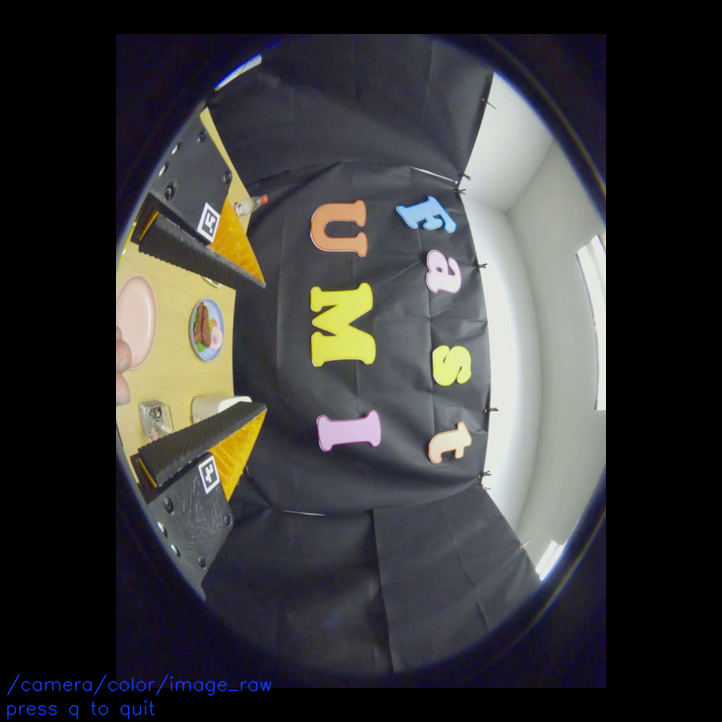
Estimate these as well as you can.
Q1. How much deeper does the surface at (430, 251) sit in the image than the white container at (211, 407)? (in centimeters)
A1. 61.3

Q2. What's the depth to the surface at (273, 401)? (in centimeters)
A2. 92.5

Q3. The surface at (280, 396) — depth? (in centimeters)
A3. 92.8

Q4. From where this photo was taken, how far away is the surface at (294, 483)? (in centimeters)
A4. 90.7

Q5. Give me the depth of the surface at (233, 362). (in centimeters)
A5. 90.7

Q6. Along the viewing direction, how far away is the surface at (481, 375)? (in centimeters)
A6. 107.3

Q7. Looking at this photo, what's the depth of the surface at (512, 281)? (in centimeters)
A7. 120.9

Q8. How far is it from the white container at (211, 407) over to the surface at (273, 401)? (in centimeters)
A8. 47.9

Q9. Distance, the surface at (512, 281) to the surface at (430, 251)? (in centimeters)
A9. 87.6

